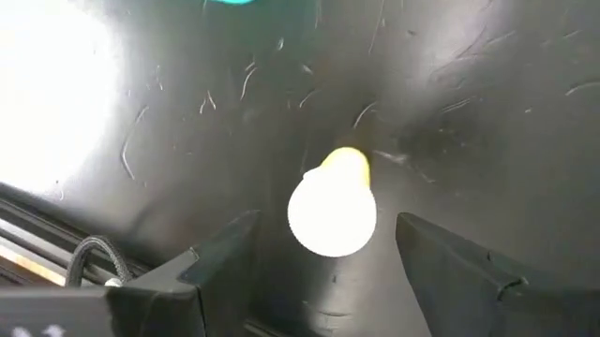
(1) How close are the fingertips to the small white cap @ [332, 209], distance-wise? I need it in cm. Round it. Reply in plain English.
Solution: 3 centimetres, roughly.
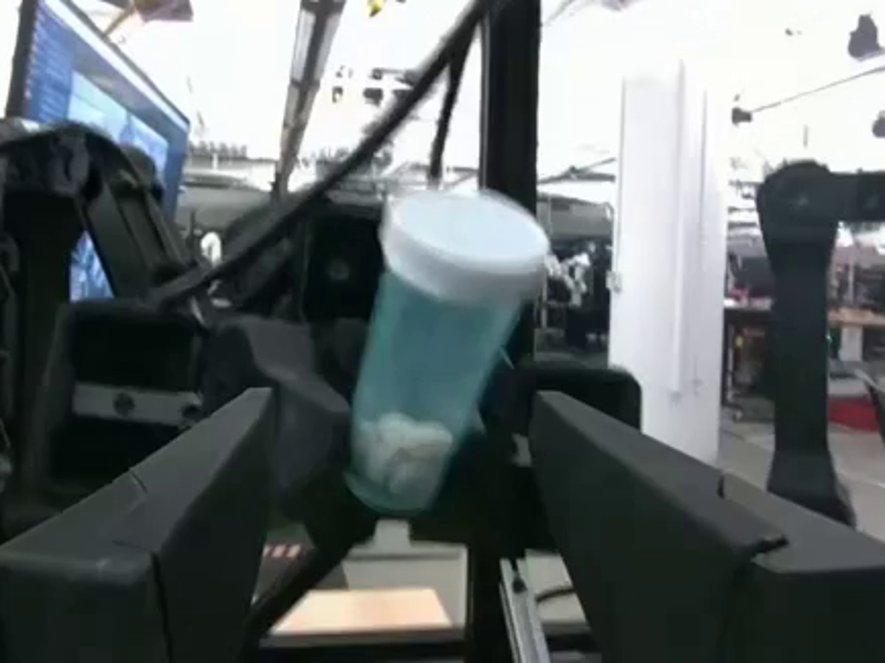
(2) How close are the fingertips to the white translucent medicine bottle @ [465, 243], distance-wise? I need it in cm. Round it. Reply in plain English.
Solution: 3 centimetres, roughly.
